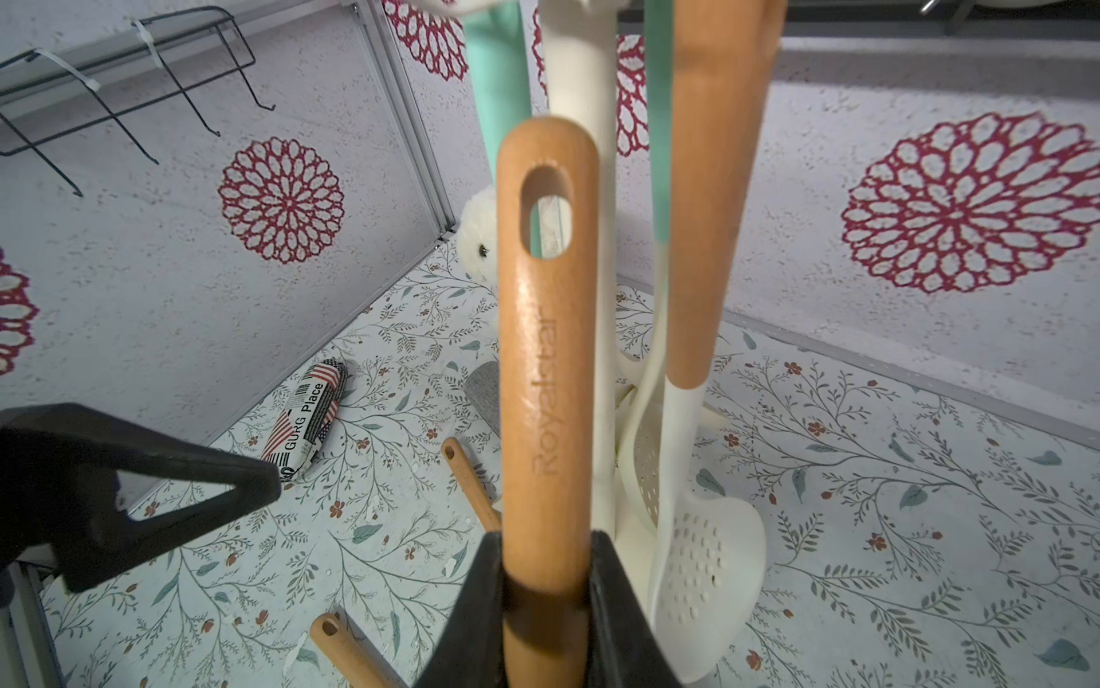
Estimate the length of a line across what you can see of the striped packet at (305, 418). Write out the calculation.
Real size ≈ 5.6 cm
Edge pixels: (286, 408), (327, 429)
Size in pixels = √((327 − 286)² + (429 − 408)²) = 46 px
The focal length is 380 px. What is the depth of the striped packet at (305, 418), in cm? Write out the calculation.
Distance from the camera = focal length × real size / size in pixels = 380 × 5.6 / 46 = 46.3 cm
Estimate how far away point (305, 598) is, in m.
0.389
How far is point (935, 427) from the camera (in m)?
0.402
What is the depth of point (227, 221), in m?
0.526
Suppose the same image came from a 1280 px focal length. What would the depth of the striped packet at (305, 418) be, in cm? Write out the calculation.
Distance from the camera = focal length × real size / size in pixels = 1280 × 5.6 / 46 = 155.8 cm
